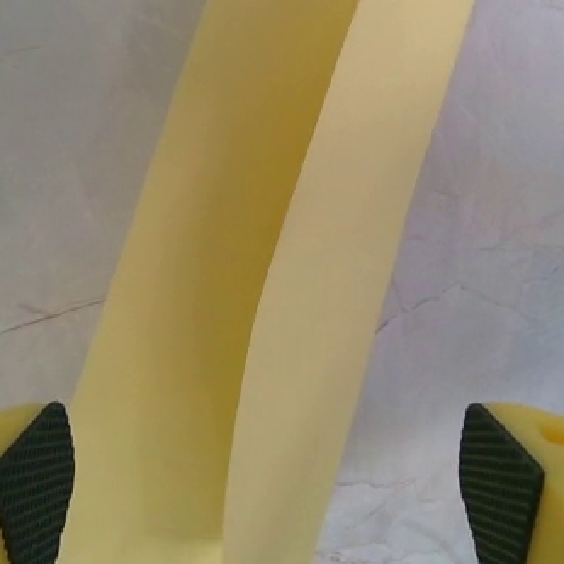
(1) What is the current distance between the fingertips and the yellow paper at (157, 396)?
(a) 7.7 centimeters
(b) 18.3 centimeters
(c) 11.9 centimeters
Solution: (a) 7.7 centimeters
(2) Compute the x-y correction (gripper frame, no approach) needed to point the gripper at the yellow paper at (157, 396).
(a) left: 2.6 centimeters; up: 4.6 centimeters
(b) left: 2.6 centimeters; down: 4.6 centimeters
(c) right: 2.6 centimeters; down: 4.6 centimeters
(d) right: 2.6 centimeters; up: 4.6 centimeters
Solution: (b) left: 2.6 centimeters; down: 4.6 centimeters
